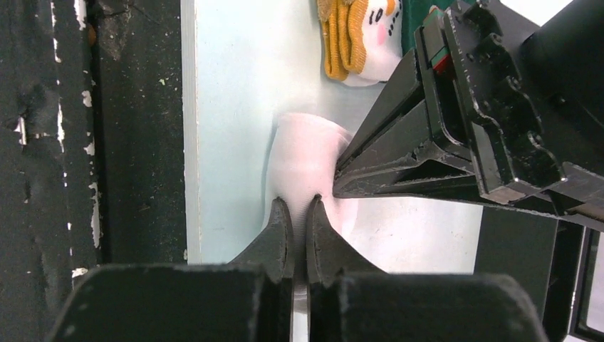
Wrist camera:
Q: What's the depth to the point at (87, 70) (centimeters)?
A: That's 11 cm.
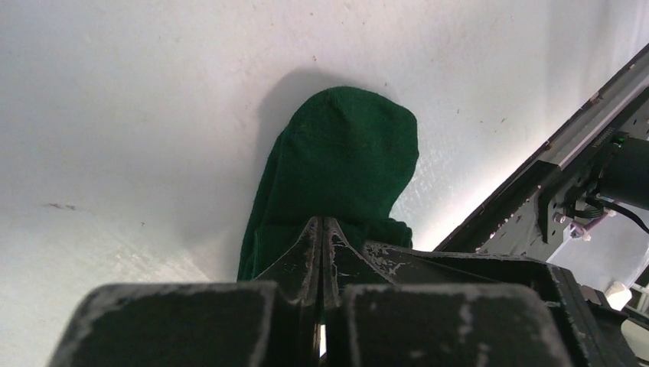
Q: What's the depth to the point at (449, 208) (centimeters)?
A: That's 23 cm.
